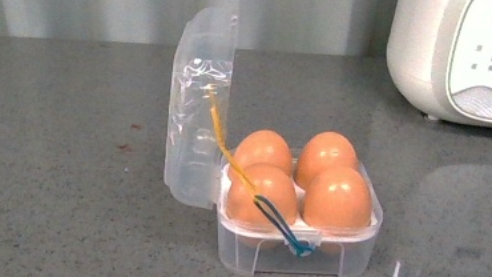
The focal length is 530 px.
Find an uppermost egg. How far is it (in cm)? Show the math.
Position in the image: (327, 149)
Opposite edges: (297, 167), (351, 144)
Size in the image = sqrt((351 - 297)**2 + (167 - 144)**2) = 59 px
True size ~ 3.9 cm
Distance = focal length * true size / size in the image = 530 * 3.9 / 59 = 35.0 cm
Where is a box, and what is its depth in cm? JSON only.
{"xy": [197, 181], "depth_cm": 30.4}
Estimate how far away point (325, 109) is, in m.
0.571
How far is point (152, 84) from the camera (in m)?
0.617
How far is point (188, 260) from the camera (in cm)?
33.7
